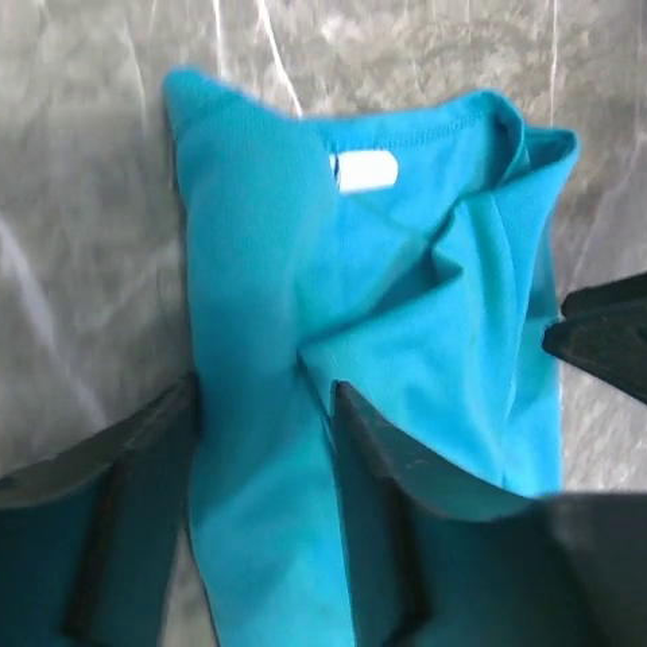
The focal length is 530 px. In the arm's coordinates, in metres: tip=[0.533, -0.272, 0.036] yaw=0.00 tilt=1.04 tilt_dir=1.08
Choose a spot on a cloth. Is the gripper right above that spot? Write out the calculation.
Cloth: pixel (407, 290)
Spot straight below the gripper: (252, 387)
Offset right in the image: about 0.067 m
Offset up in the image: about 0.030 m
Image right, in the arm's axes = (cos(yaw), sin(yaw)) = (cos(0.00), sin(0.00)) = (1.000, 0.000)
Image up, in the arm's axes = (-sin(yaw), cos(yaw)) = (0.000, 1.000)
Move = offset right * image right + offset up * image up = 0.067 * (1.000, 0.000) + 0.030 * (0.000, 1.000) = (0.067, 0.030) m
Target = tip + move = (0.533, -0.272) + (0.067, 0.030) = (0.600, -0.242) m
Length of the move = sqrt(0.067^2 + 0.030^2) = 0.073 m
Lined up (within 0.02 m)? 0.073 >= 0.02, so no
